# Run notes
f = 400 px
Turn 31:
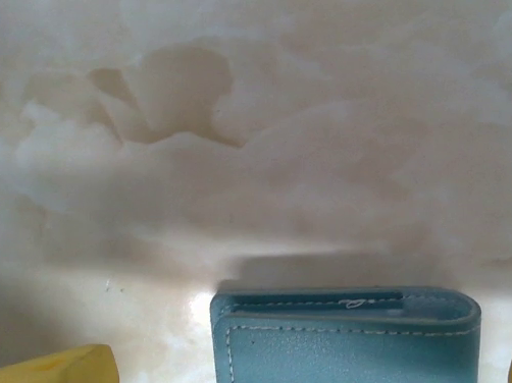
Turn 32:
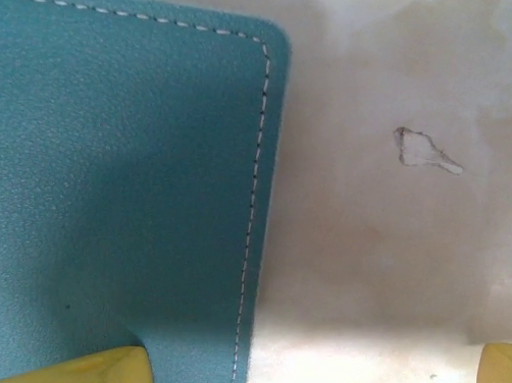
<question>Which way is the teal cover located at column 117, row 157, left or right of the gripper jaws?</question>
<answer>left</answer>
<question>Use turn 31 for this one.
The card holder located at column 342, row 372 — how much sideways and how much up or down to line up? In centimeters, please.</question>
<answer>0.7 right and 1.0 down</answer>
